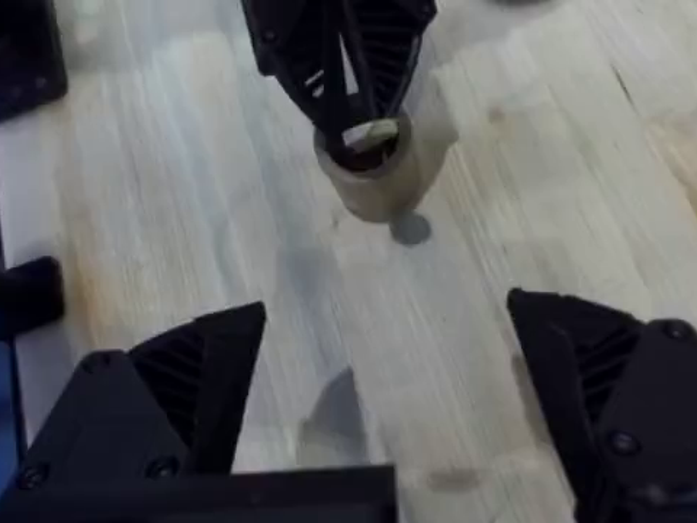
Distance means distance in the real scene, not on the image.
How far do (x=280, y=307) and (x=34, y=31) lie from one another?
300 millimetres

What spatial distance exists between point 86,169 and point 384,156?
0.241 metres

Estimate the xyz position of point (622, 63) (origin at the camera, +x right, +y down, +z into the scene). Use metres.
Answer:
(0.184, -0.133, 0.344)

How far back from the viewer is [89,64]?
432 mm

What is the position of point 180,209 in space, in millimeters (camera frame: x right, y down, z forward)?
(-118, -37, 383)

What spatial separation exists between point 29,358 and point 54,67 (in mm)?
219

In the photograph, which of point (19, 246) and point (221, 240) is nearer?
point (221, 240)

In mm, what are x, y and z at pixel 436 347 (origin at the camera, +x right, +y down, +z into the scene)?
(54, 53, 323)

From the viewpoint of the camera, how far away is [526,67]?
35.7cm

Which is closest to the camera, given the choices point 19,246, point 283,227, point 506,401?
point 506,401

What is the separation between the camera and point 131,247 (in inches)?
15.10

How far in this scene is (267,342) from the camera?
0.346 meters

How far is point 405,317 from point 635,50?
0.238 meters

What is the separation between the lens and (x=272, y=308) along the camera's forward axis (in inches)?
13.83

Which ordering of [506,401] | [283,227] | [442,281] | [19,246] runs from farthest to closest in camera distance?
[19,246]
[283,227]
[442,281]
[506,401]

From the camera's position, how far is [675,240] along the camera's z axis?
12.17 inches

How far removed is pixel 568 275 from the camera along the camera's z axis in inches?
12.50

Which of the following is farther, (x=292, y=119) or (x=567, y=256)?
(x=292, y=119)

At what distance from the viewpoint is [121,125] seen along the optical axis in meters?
0.412

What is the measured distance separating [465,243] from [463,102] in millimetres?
101

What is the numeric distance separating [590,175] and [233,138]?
24.7 centimetres

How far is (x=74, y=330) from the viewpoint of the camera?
376 millimetres

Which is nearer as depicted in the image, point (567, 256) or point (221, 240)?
point (567, 256)
